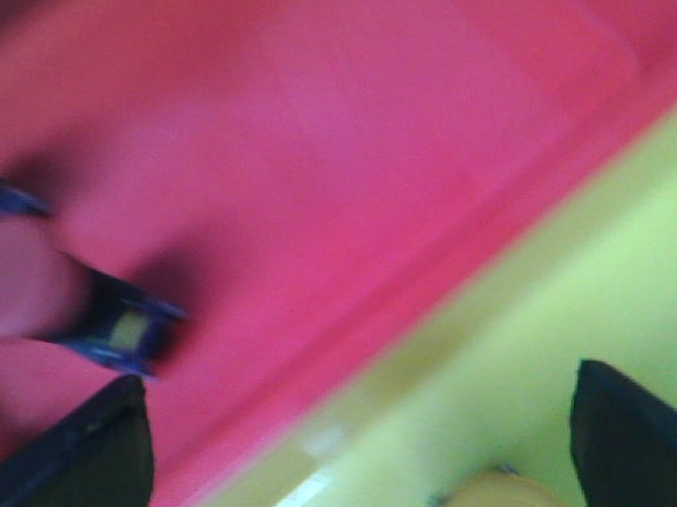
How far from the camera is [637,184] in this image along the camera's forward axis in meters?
0.241

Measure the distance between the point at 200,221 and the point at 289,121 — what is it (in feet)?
0.188

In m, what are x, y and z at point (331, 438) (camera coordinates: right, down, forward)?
(-0.002, 0.064, 0.226)

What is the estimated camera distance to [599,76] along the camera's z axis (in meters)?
0.259

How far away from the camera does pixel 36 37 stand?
317mm

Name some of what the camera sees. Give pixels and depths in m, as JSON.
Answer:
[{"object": "red tray", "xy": [334, 137], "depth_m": 0.274}]

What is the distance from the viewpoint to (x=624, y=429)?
3.78 inches

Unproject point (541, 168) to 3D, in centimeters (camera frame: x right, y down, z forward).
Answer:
(7.9, -3.3, 25.1)

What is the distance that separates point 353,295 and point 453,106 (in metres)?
0.089

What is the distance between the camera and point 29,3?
310 millimetres

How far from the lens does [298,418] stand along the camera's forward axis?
211mm

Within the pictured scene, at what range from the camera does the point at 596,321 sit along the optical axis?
0.765 feet

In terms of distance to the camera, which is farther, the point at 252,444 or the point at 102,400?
the point at 252,444

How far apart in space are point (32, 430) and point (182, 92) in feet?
0.505

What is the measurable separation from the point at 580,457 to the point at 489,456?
0.119 m

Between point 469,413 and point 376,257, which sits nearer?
point 469,413

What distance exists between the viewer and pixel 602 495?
10.4 centimetres

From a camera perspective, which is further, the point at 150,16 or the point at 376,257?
the point at 150,16
